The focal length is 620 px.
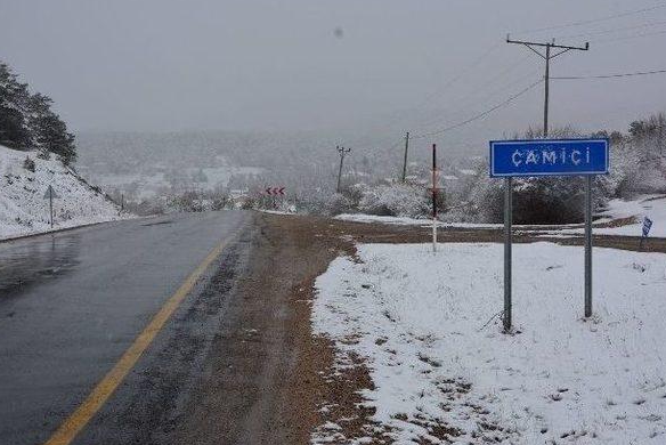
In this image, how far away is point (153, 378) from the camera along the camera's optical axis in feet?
18.7

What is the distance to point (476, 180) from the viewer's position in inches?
1629

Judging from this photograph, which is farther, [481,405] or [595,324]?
[595,324]

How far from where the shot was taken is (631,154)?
37.6 metres

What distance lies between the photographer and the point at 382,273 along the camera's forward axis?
11888 millimetres

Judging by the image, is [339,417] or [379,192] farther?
[379,192]

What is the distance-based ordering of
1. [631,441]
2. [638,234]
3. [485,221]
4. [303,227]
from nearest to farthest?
[631,441] < [638,234] < [303,227] < [485,221]

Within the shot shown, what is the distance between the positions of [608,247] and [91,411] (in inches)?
481

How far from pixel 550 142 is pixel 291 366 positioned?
4.18 meters

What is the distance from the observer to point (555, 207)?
101ft

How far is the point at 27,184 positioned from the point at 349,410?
116 feet

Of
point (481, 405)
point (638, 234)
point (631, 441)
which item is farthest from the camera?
point (638, 234)

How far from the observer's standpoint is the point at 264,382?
18.9 feet

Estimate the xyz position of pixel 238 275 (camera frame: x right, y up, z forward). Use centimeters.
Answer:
(-176, -99, 1159)

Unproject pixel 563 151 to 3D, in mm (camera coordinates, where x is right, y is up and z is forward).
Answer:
(2842, 877, 7608)

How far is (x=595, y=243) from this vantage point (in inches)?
593

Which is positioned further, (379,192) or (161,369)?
(379,192)

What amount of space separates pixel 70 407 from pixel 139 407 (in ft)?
1.73

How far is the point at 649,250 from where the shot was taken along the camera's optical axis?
43.0 ft

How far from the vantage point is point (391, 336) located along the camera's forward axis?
7595 millimetres

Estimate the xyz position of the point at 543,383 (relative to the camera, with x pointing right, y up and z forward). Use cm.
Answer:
(201, -154, 592)

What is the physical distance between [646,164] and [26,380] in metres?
39.2

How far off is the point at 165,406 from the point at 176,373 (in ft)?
2.73
